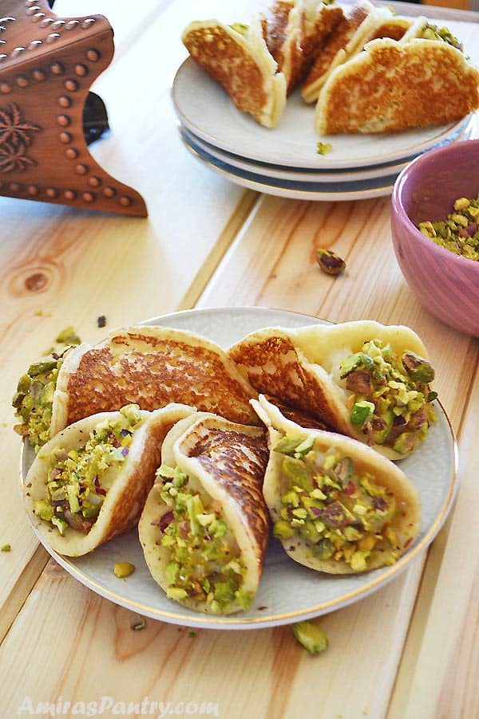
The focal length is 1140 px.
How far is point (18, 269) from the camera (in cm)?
67.1
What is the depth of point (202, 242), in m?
0.674
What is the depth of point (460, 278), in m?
0.533
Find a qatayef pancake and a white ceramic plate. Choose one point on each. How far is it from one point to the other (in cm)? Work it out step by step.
Qatayef pancake: pixel (150, 376), depth ≈ 51.2 cm
White ceramic plate: pixel (279, 571), depth ≈ 45.6 cm
Gap in the image plane ≈ 9.5 cm
Depth gap = 51.2 - 45.6 = 5.6 cm
Distance = √(gap in the image plane² + depth gap²) = √(9.5² + 5.6²) = 11.0 cm
